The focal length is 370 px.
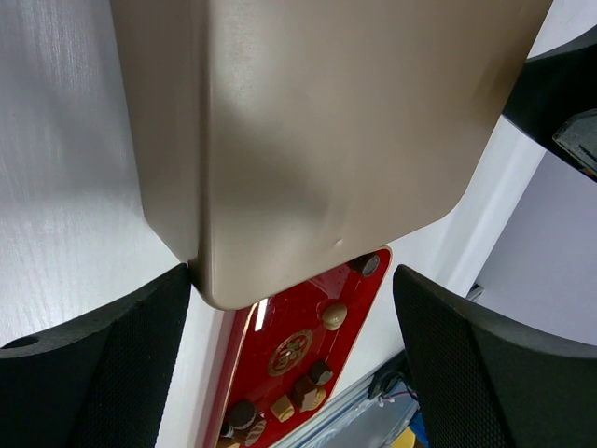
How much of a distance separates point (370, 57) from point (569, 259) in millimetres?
789

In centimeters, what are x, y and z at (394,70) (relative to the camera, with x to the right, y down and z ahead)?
(3.4, -5.6, 13.0)

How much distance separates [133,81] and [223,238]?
6.5 cm

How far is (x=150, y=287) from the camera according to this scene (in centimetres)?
11.3

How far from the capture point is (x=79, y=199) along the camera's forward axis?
14.9cm

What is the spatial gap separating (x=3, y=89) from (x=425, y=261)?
45.8 cm

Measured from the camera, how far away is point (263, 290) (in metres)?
0.15

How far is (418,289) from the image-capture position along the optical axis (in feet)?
0.39

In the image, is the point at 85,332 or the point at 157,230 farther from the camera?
the point at 157,230

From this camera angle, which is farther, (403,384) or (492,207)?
(403,384)

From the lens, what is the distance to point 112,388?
83mm

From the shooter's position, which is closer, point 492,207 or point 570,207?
point 492,207

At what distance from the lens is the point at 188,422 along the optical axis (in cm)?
29.0

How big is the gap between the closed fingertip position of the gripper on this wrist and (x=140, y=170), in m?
0.08

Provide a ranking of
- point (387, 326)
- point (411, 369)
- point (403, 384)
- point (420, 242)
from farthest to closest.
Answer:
point (403, 384), point (387, 326), point (420, 242), point (411, 369)

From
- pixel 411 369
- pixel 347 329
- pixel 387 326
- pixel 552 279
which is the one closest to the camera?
pixel 411 369

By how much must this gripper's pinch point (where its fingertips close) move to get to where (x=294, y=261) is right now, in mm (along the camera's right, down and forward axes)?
(1, -3, 5)

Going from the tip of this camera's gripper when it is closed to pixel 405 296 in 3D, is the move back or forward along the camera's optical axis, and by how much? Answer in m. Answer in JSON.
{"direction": "back", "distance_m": 0.018}

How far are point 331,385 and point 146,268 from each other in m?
0.30

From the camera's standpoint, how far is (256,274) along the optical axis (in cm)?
14.4

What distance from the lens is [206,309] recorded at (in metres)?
0.24

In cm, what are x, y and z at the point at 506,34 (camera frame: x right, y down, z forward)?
(9.5, -8.8, 16.6)

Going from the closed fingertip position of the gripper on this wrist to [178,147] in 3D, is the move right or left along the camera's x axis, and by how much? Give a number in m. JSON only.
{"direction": "left", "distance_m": 0.034}

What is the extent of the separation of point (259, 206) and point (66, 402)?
77 mm

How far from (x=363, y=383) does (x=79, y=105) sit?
55.5cm

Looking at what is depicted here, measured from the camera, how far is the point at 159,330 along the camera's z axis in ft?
0.36

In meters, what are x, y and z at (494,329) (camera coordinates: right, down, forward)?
(0.044, 0.023, 0.081)
